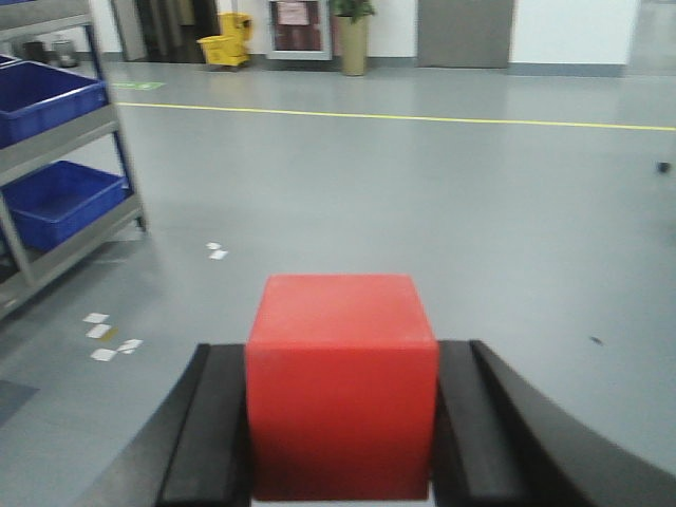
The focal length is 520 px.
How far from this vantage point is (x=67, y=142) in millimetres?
1910

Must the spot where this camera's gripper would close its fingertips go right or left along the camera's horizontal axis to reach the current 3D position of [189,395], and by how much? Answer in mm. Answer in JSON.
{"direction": "left", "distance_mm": 27}

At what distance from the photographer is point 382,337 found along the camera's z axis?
0.091 meters

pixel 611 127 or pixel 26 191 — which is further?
pixel 611 127

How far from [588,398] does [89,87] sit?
76.08 inches

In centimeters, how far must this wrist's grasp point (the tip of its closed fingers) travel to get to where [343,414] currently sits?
2.7

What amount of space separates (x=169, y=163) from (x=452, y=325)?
2037 mm

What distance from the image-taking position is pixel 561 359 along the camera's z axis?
1.491m

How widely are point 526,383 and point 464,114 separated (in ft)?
11.868

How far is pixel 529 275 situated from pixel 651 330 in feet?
1.334

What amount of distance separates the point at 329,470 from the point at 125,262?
2150 mm

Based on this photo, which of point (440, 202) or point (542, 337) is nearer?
point (542, 337)

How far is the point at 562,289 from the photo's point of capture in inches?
69.60

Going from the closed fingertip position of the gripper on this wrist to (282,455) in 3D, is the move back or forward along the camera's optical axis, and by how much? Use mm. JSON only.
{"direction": "back", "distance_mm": 23}

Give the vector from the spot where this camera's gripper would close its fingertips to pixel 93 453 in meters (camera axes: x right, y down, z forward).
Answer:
(-0.598, 0.503, 1.180)

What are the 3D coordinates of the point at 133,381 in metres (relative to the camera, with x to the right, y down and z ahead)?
(-0.580, 0.414, 1.504)

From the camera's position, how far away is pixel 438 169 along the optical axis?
272.0cm

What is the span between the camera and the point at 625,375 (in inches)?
56.14

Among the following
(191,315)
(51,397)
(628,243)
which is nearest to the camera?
(51,397)

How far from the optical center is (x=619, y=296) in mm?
1722

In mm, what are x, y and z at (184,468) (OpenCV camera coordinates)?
(-23, 34, 78)

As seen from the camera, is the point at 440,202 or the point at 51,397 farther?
the point at 440,202

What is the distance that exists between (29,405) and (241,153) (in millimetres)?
1922

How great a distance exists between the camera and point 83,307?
1833 millimetres

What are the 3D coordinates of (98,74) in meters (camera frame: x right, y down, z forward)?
(-0.909, -0.619, 2.018)

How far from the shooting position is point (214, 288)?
188.6cm

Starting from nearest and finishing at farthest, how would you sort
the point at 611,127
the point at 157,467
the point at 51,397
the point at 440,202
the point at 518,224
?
the point at 157,467 < the point at 51,397 < the point at 518,224 < the point at 440,202 < the point at 611,127
